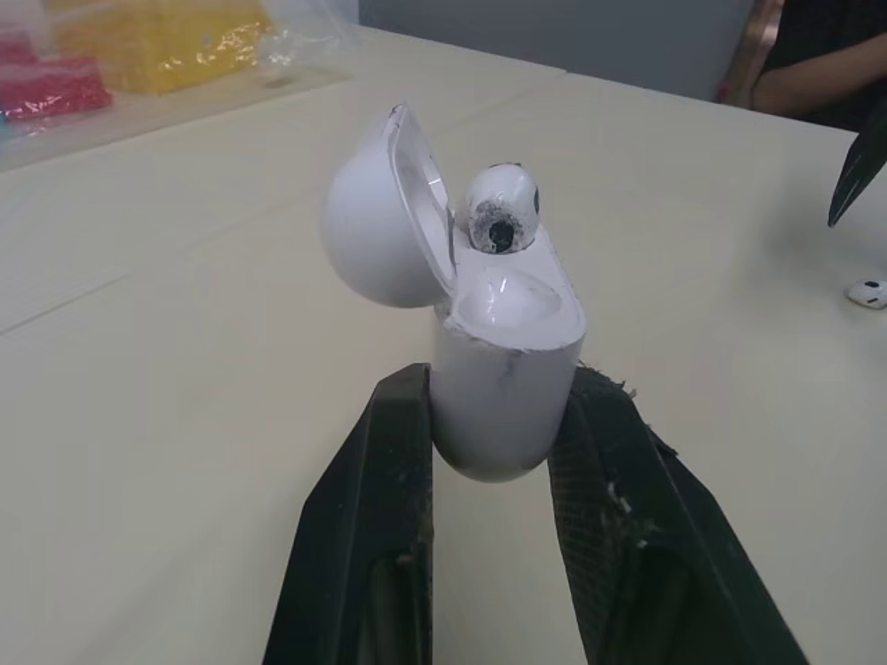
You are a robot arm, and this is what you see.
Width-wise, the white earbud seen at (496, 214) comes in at 1.1 cm.
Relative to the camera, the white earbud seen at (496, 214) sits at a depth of 7.6 cm.
